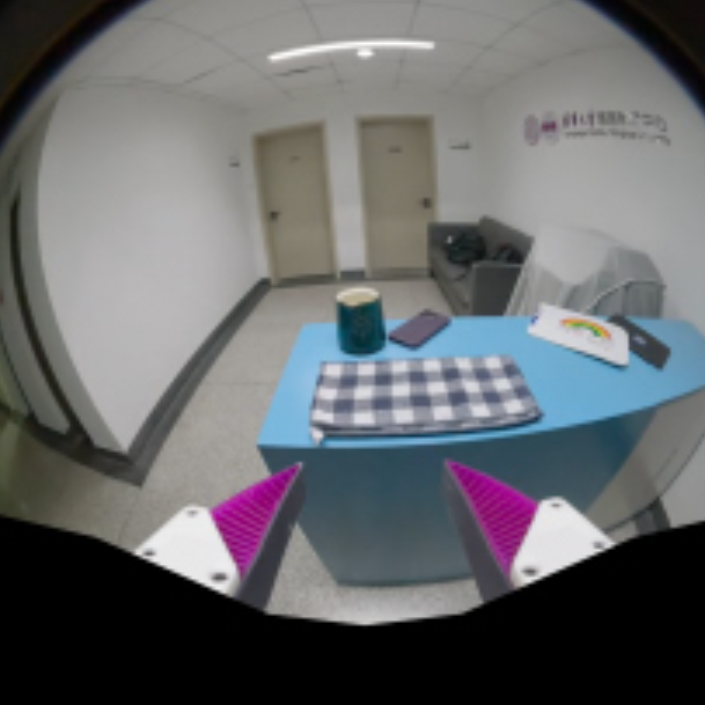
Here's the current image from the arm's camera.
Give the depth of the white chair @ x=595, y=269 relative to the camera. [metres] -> Approx. 0.857 metres.
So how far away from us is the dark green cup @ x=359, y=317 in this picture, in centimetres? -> Approx. 61.2 centimetres.
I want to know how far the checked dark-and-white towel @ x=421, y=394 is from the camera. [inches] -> Approx. 19.6 inches.
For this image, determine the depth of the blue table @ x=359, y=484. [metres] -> Approx. 0.493 metres.
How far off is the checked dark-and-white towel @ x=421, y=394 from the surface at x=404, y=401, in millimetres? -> Approx. 35 millimetres.
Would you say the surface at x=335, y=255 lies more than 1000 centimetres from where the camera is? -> No.
